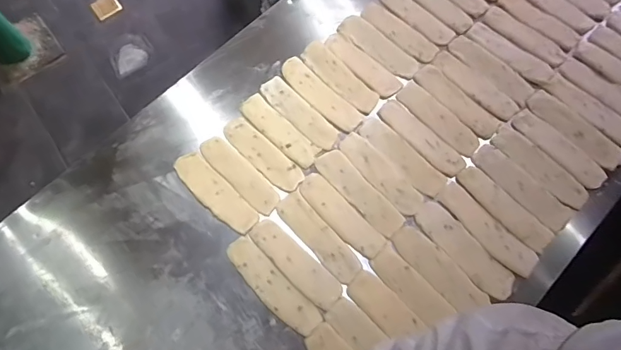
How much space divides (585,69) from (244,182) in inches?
29.00

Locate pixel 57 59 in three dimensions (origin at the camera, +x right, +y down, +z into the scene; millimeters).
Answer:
(-1127, -512, 1899)

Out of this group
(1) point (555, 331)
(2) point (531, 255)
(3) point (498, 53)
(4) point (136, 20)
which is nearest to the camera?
(1) point (555, 331)

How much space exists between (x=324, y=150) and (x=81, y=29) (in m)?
1.73

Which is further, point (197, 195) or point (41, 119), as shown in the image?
point (41, 119)

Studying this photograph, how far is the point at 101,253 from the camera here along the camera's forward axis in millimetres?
773

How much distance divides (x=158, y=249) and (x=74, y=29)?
5.550 ft

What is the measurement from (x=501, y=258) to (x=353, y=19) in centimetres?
58.2

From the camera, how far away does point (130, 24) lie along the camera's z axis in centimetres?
199.0

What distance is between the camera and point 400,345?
0.49m

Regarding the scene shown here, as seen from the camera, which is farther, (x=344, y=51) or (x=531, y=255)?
(x=344, y=51)

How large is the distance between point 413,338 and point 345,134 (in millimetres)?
457

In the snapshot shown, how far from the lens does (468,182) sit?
810 mm

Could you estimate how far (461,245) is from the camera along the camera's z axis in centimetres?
76.7

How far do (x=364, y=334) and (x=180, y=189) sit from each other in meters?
0.43

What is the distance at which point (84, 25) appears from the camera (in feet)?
6.61

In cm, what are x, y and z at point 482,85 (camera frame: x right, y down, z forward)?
(35.7, -18.5, 88.6)

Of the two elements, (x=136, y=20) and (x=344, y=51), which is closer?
(x=344, y=51)

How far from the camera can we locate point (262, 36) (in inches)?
37.34

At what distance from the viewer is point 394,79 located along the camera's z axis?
896 mm

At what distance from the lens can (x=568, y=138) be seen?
2.750 feet

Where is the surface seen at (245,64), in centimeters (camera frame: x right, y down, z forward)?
(-14.1, -24.0, 93.1)

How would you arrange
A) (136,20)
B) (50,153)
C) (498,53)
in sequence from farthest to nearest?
(136,20)
(50,153)
(498,53)
